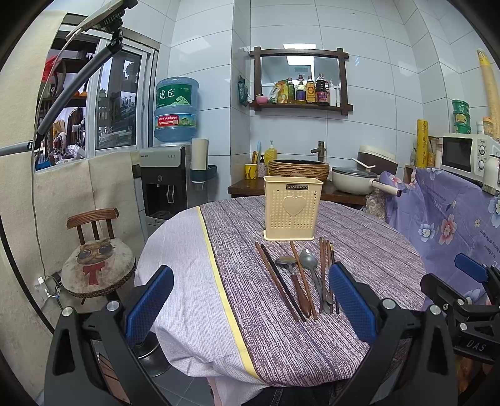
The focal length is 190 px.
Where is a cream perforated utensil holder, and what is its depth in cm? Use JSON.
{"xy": [292, 199], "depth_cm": 45.0}
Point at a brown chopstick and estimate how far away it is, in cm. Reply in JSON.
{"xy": [262, 255], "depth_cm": 41.5}
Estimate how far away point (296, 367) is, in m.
0.17
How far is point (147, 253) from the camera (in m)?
0.41
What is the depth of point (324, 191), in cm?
102.3
